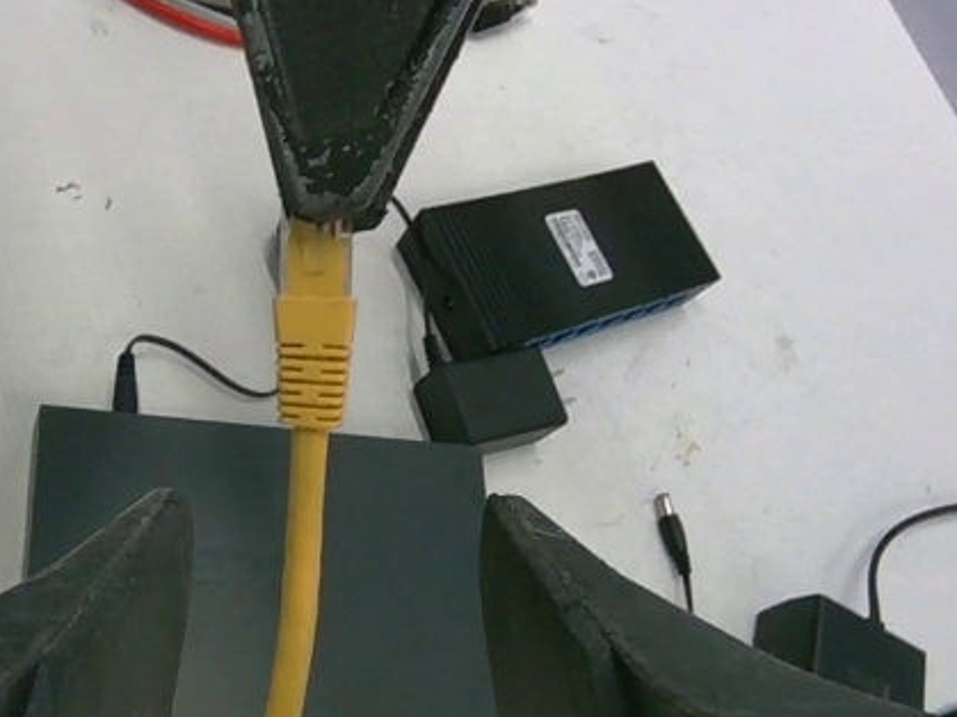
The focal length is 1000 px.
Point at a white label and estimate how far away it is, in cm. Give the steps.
Pixel: (578, 247)
Opposite edges: (560, 212), (598, 282)
Size in the image = sqrt((598 - 560)^2 + (282 - 212)^2) = 80 px
Physical size ≈ 3.6 cm
Depth = focal length * physical size / size in the image = 1000 * 3.6 / 80 = 45.0 cm
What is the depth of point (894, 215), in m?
0.579
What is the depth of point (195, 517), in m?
0.318
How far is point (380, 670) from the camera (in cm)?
32.1
